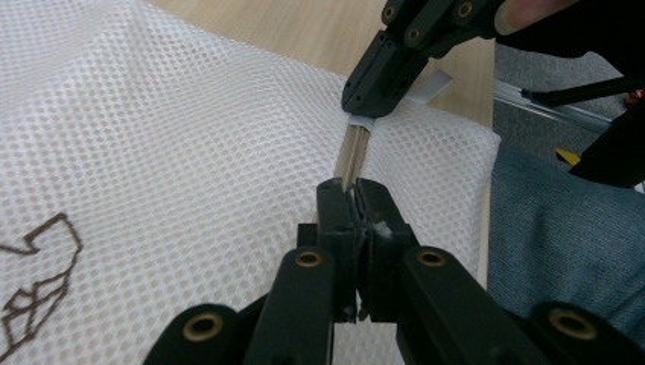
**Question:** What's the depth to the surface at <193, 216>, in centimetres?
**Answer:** It's about 13.6 cm away.

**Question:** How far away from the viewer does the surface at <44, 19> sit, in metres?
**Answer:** 0.172 m or so.

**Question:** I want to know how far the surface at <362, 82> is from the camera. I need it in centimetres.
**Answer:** 15.8 cm, roughly.

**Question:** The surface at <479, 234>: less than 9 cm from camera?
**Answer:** No

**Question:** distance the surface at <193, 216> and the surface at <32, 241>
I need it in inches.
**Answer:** Just about 2.3 in.

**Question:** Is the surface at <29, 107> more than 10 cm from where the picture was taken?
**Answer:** Yes

